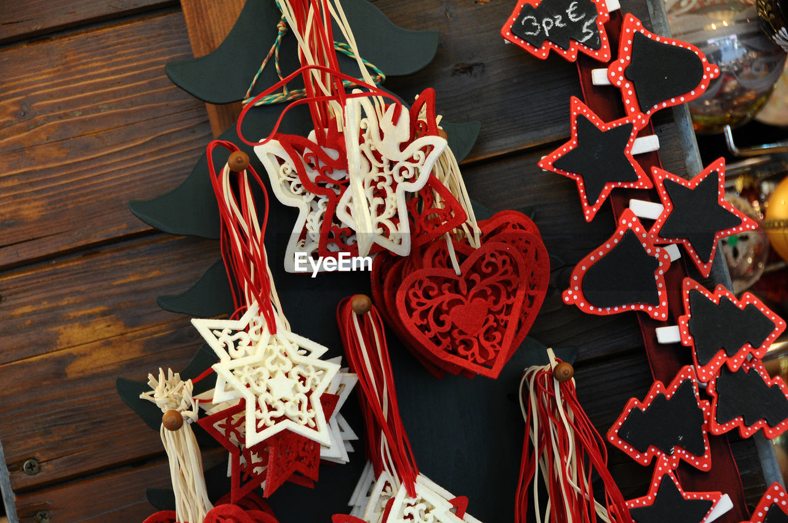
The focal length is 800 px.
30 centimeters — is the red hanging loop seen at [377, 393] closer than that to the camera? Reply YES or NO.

NO.

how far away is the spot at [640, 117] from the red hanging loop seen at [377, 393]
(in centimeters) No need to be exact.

23

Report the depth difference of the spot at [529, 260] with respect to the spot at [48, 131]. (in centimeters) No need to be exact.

-8

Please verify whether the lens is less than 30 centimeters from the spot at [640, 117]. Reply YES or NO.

NO.

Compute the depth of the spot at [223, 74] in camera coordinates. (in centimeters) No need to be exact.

46

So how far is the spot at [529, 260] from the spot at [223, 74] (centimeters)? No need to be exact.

20

